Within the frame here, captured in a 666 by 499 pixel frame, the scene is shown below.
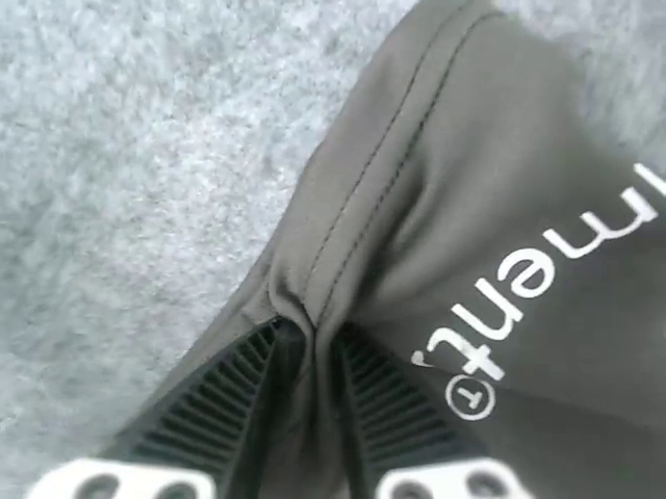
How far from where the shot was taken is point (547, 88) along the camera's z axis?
0.106 metres

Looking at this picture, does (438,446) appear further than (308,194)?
No

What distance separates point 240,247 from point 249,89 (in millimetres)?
40

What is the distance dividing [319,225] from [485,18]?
6.1cm

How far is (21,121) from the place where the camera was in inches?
4.99

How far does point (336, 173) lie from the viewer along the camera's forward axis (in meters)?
0.113

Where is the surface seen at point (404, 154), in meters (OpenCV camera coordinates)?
(0.014, -0.023, 0.110)

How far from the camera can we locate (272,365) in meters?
0.110

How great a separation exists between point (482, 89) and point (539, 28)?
0.021m

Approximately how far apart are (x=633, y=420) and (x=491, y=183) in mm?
68

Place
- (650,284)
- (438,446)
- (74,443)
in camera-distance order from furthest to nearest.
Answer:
(74,443), (650,284), (438,446)

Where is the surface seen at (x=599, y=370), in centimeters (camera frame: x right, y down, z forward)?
(6.2, 2.9, 11.4)

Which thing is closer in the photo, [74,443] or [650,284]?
[650,284]

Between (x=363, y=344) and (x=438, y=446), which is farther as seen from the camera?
(x=363, y=344)

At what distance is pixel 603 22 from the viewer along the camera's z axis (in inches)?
4.32

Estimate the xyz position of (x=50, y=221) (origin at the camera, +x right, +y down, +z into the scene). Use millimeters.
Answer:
(-80, -8, 129)

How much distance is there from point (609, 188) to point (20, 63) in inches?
6.00

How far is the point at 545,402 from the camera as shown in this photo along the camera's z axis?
11.7 centimetres

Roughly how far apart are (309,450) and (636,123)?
0.373ft

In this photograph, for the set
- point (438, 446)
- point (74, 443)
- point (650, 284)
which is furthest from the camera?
point (74, 443)

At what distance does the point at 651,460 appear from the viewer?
0.377 feet

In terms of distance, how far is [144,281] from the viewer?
12.8 centimetres

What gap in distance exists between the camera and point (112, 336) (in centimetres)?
13.1
